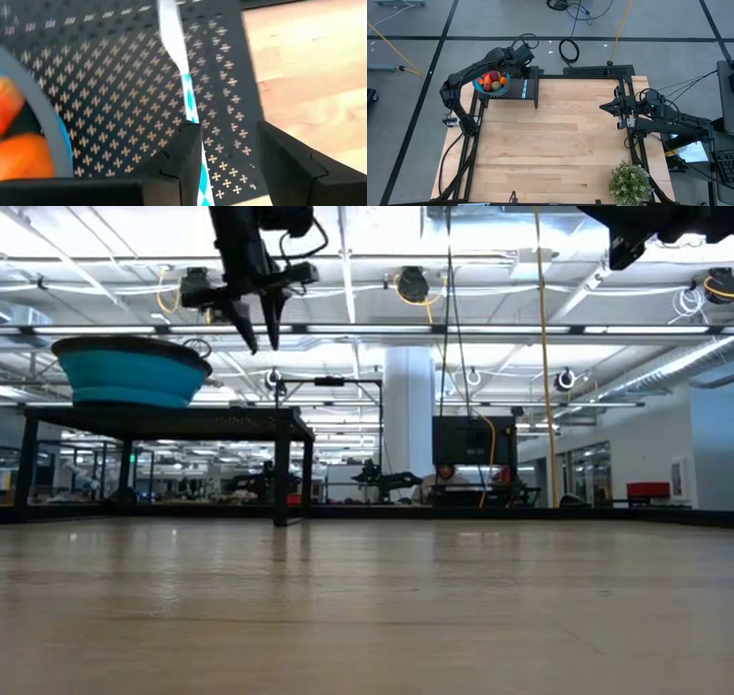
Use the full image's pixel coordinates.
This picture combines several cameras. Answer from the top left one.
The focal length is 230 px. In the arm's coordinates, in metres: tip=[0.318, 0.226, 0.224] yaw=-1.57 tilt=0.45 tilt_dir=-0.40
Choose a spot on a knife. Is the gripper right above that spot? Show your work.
Knife: pixel (176, 51)
Spot straight below the gripper: (198, 117)
Offset right in the picture ~ -0.020 m
Offset up in the picture ~ 0.056 m
Picture right, in the arm's axes = (cos(yaw), sin(yaw)) = (cos(-1.57), sin(-1.57)) = (0.001, -1.000)
Picture up, in the arm's axes = (-sin(yaw), cos(yaw)) = (1.000, 0.001)
Move = offset right * picture right + offset up * picture up = -0.020 * (0.001, -1.000) + 0.056 * (1.000, 0.001) = (0.056, 0.020) m
Goal = tip + move = (0.318, 0.226) + (0.056, 0.020) = (0.374, 0.246) m
Length of the move = sqrt(0.056**2 + 0.020**2) = 0.059 m
Lined up (within 0.02 m)? 0.059 >= 0.02, so no
